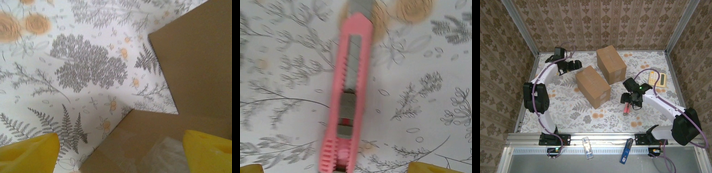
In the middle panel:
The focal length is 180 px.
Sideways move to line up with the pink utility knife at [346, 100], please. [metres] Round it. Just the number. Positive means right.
0.01
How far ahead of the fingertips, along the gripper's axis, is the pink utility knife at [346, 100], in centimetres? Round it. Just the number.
7
